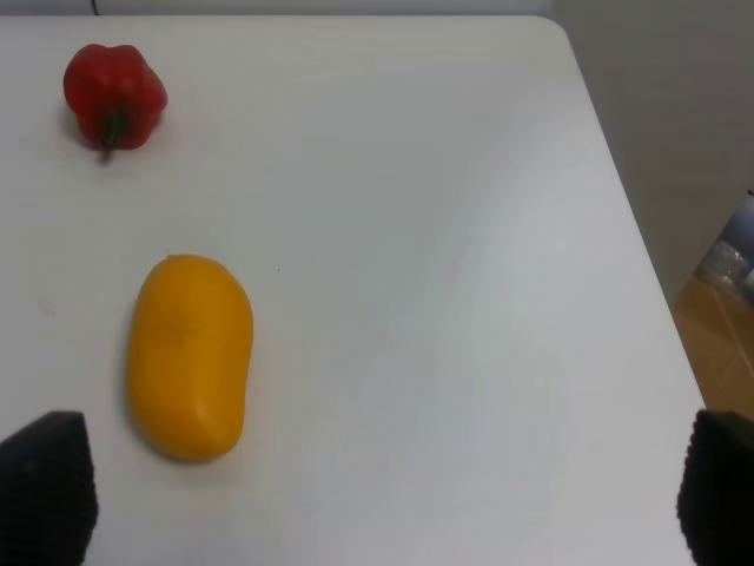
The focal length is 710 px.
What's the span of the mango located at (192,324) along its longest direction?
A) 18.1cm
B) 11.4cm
B
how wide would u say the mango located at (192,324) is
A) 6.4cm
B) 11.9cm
A
